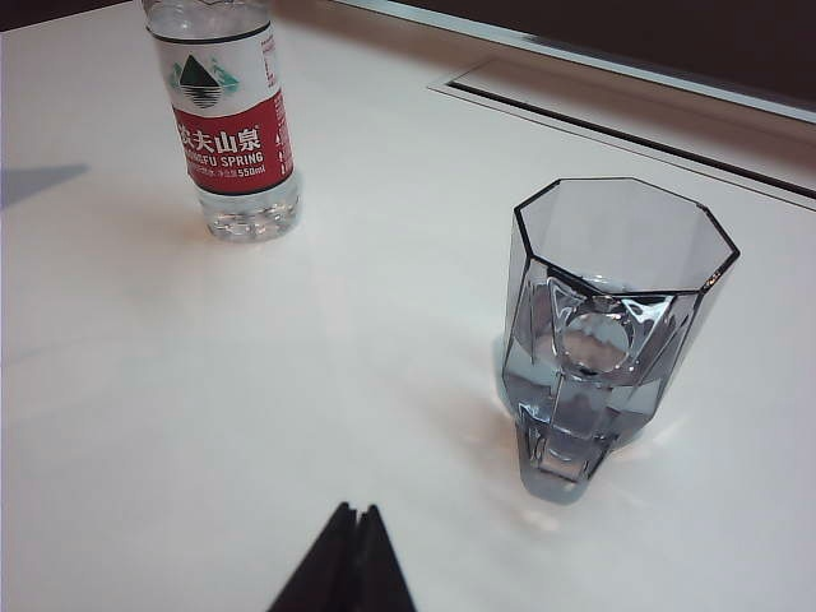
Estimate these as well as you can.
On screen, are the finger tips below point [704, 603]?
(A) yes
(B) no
B

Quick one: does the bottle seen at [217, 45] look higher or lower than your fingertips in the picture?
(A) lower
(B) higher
B

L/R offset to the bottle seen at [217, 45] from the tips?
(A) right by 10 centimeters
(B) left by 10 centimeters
B

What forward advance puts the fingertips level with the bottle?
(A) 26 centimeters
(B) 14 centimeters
A

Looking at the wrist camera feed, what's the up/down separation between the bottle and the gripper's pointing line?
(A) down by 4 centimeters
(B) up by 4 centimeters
B

